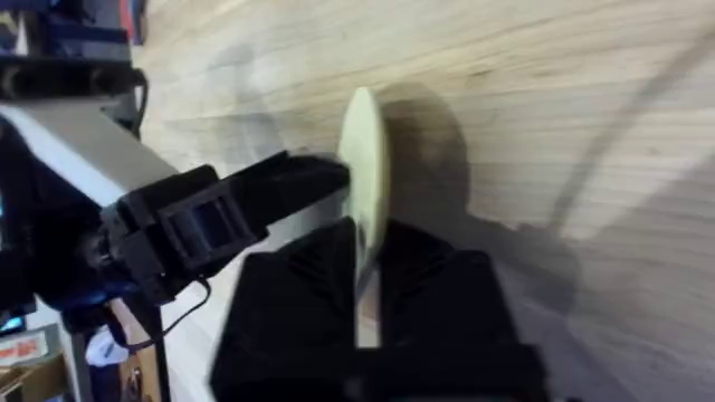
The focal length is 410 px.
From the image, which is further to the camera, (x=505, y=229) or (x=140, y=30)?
(x=140, y=30)

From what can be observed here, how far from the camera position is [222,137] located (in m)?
0.41

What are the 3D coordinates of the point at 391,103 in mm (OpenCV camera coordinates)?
(16, -51, 229)

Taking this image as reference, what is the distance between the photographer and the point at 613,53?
0.14 metres

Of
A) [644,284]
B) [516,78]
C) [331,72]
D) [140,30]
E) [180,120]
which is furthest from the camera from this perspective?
[140,30]

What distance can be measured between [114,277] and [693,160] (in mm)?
306

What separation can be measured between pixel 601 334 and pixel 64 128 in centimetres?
30.8

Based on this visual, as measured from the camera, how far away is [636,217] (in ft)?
0.47

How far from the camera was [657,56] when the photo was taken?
135 millimetres

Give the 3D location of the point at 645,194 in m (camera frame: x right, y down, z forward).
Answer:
(0.098, 0.000, 0.142)

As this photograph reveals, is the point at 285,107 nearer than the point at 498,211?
No

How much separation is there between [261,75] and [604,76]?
0.851ft

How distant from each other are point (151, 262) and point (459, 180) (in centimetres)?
17.3

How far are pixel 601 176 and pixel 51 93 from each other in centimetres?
31.8

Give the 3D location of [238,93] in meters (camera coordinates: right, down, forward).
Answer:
(-0.113, -0.093, 0.372)

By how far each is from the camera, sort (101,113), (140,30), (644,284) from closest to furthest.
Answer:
(644,284) < (101,113) < (140,30)

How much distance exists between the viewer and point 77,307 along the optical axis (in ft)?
0.94

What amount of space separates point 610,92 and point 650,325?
3.33 inches

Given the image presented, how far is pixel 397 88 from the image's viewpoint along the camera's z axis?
8.83 inches

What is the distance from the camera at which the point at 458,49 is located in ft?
0.63

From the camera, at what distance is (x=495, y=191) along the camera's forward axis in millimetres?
186

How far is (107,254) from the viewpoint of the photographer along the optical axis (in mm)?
260

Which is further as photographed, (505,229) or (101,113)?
(101,113)
